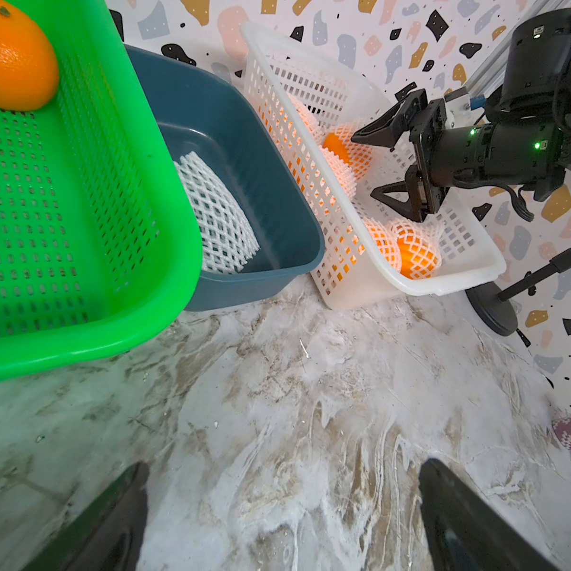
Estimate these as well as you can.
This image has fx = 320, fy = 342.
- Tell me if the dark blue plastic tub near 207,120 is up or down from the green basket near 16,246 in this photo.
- up
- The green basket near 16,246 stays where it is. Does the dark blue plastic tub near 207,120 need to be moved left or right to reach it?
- left
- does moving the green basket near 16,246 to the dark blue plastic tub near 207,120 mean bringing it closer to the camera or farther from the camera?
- farther
